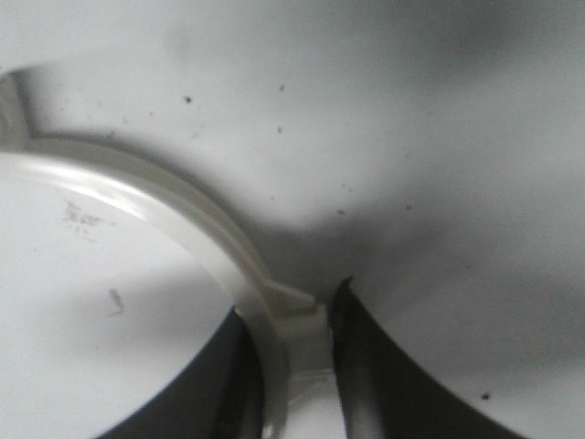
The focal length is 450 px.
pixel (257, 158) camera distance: 11.5 centimetres
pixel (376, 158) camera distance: 11.6 centimetres
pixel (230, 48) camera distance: 10.8 centimetres
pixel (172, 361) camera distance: 13.1 centimetres
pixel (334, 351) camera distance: 11.4 centimetres
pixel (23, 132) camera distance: 11.2 centimetres
